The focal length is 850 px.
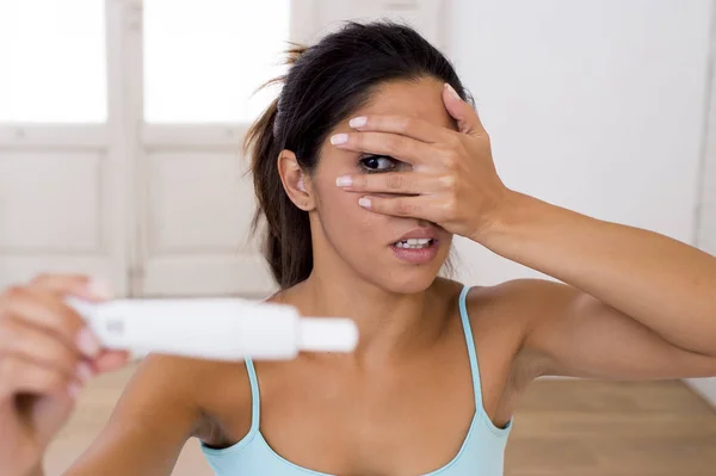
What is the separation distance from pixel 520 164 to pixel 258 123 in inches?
82.5

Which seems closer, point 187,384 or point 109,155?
point 187,384

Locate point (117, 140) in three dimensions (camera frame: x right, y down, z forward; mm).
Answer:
(-990, -403, 3506)

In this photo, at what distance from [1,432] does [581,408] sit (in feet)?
8.44

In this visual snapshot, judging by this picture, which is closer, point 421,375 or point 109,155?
point 421,375

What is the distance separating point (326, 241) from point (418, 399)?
0.79 ft

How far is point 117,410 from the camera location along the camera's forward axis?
3.04 feet

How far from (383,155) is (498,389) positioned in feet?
1.15

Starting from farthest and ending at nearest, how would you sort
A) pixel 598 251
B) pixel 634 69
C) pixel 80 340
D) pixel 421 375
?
pixel 634 69 → pixel 421 375 → pixel 598 251 → pixel 80 340

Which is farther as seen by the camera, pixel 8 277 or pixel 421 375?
pixel 8 277

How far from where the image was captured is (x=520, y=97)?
318 centimetres

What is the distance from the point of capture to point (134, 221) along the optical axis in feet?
11.6

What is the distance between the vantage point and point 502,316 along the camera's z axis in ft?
3.75

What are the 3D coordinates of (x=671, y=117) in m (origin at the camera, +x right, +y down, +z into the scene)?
(1.16, -0.45, 3.15)

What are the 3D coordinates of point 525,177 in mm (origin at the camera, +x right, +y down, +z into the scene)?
(631, -229, 3203)

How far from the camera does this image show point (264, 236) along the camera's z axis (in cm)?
134

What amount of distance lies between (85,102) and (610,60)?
2103mm

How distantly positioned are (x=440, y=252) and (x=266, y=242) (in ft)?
1.23

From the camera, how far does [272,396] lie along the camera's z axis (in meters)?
1.07

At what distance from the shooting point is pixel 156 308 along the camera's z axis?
1.64 feet

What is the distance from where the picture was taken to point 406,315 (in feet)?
3.73

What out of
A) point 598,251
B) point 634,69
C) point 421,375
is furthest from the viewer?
point 634,69

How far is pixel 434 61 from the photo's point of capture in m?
1.10
